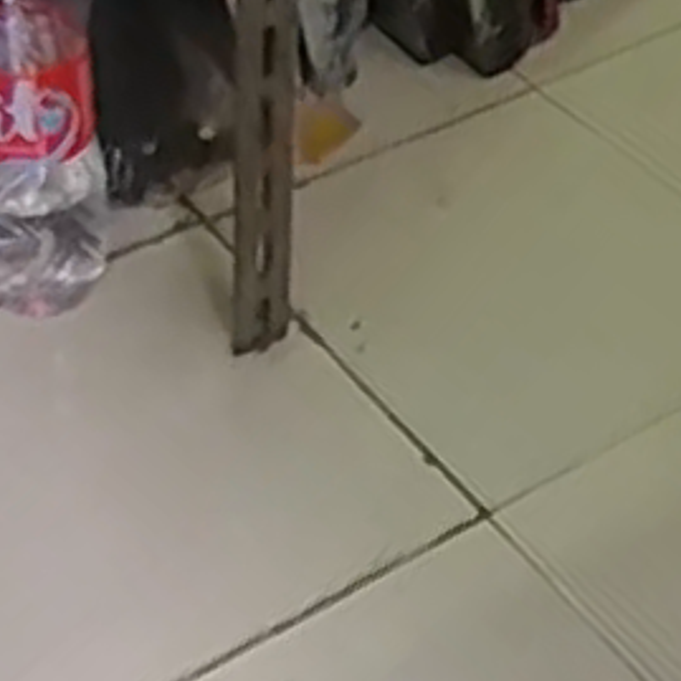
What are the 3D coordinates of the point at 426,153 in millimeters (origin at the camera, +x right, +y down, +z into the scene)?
(64, -139, 1156)

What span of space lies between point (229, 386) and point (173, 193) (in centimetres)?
19.0

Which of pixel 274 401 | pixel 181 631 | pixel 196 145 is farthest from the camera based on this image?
pixel 196 145

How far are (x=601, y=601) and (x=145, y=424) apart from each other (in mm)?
284

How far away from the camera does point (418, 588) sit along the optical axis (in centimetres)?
86.8

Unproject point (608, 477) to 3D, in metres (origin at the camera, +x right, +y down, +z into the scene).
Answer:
(0.153, 0.077, 0.930)

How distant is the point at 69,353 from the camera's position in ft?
3.265

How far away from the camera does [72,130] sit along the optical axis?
34.95 inches

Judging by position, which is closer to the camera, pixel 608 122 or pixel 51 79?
pixel 51 79

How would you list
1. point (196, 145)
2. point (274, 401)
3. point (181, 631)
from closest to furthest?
point (181, 631) → point (274, 401) → point (196, 145)

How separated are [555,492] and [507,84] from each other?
1.371 feet

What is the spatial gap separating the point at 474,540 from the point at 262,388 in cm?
17.3

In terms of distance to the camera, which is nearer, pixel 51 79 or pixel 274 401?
pixel 51 79

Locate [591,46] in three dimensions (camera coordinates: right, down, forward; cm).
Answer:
(20.4, -23.9, 127.4)

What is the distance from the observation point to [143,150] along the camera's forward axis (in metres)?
1.079

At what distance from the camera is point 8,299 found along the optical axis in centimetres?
102.6

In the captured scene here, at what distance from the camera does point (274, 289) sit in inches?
38.41

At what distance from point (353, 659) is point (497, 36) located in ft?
1.805

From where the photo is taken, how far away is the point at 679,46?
4.218 feet

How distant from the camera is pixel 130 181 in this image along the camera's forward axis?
3.550 feet

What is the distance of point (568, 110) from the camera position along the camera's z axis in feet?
4.002

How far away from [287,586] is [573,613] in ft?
0.498
